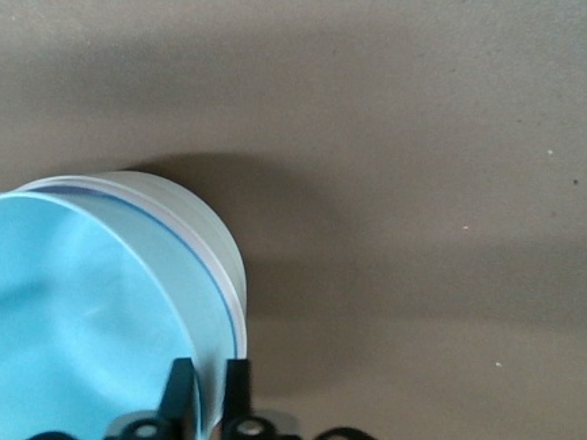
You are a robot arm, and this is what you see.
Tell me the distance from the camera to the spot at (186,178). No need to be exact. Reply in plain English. Somewhere near 216 mm.
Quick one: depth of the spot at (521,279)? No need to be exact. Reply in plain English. Approximately 211 mm.
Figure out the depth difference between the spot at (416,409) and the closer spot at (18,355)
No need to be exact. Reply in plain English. Close to 42 mm.
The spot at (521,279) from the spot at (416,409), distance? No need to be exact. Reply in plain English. Estimated: 75 mm.
